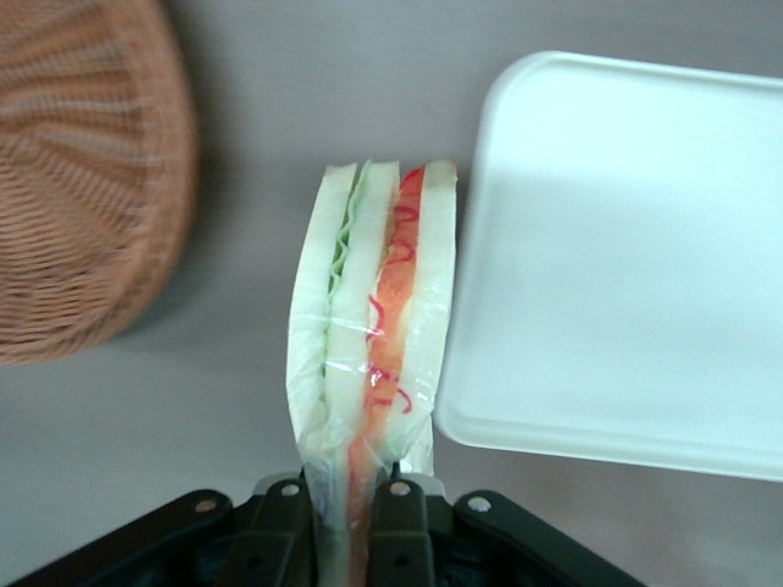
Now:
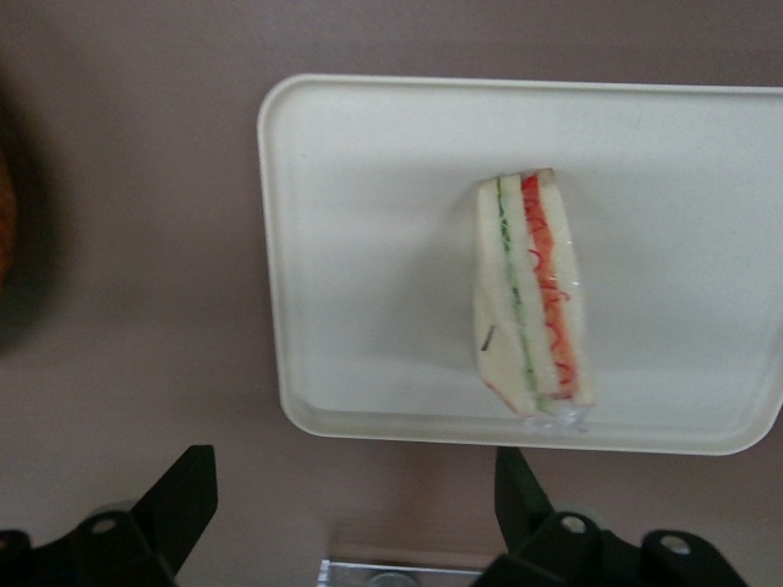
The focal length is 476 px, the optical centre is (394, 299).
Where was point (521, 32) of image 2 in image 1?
out of view
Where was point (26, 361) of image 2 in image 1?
[150, 343]
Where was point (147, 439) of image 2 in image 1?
[267, 437]
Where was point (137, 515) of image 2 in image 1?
on the gripper
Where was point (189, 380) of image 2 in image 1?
hidden
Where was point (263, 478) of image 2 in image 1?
hidden
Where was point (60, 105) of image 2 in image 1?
[261, 61]
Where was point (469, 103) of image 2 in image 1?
[722, 101]
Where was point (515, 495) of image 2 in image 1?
on the gripper
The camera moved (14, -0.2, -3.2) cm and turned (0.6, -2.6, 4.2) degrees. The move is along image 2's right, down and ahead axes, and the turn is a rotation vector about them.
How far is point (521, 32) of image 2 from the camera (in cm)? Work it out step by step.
Same point in image 1: out of view, so can't triangulate
Depth ≈ 27.0 cm
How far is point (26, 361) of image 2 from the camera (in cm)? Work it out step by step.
Same point in image 1: (150, 343)
Lens distortion: small
With the camera's turn undone = (150, 343) rotated by (-0.6, 2.6, -4.2) degrees = (180, 364)
Shift in x = 180 - 26 = 154 px
Pixels from centre = 180 - 394 = -214 px
Depth = (focal length * move right - pixels from centre * move ahead) / shift = (476 * 14 - (-214) * (-3.2)) / 154 = (6664 - 684.8) / 154 = 5979.2 / 154 = 38.8 cm
